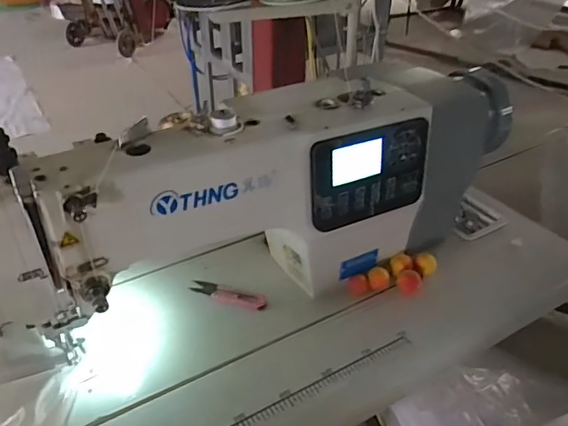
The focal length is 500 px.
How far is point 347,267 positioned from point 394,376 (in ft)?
2.052

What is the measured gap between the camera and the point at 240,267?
65.5 cm

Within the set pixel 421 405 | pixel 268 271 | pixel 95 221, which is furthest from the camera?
pixel 421 405

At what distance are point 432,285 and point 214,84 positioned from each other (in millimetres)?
1405

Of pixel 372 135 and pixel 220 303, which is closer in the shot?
pixel 372 135

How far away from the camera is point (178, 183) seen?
445 mm

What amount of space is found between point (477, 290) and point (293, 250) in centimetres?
50.0

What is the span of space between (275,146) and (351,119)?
0.090m

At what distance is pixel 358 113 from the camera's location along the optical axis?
0.520m

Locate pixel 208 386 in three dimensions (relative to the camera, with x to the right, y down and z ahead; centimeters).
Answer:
(-8.3, 19.1, 55.3)

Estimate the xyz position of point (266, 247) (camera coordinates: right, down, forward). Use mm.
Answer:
(-23, 45, 659)

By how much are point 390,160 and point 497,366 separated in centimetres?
70.6

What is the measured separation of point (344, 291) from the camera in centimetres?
61.2

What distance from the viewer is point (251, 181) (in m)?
0.474

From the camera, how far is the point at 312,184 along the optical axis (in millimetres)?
505

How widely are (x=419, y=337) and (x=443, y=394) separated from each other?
0.120 metres

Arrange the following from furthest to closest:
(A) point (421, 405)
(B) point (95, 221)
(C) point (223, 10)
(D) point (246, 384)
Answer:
(A) point (421, 405)
(C) point (223, 10)
(D) point (246, 384)
(B) point (95, 221)

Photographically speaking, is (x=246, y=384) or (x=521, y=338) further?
(x=521, y=338)

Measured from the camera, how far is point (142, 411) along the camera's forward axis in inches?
19.92

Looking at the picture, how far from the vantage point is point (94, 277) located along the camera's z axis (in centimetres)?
44.6

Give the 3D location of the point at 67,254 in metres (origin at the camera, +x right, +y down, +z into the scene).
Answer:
(-0.184, 0.035, 0.426)

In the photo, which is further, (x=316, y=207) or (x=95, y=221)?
(x=316, y=207)

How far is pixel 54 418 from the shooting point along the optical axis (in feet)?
1.478
